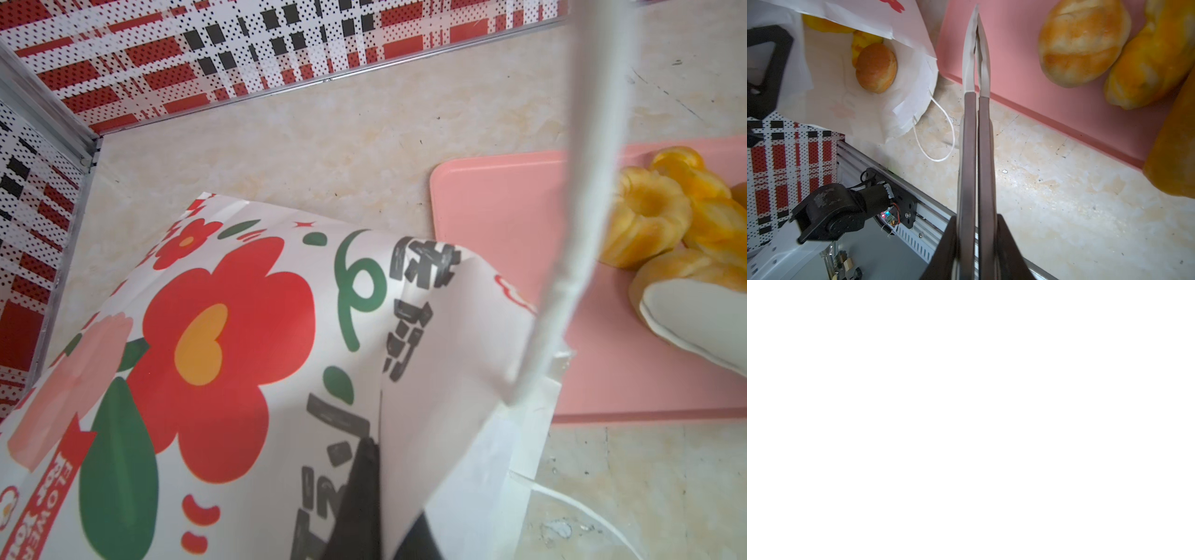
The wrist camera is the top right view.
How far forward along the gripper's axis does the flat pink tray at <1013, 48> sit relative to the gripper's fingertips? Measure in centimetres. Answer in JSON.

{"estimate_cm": 17.7}

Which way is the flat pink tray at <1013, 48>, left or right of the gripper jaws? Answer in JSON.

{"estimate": "right"}

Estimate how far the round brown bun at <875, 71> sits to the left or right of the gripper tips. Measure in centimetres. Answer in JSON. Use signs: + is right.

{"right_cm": -18.2}

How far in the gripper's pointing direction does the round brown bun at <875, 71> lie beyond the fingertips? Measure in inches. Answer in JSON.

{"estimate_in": 10.2}

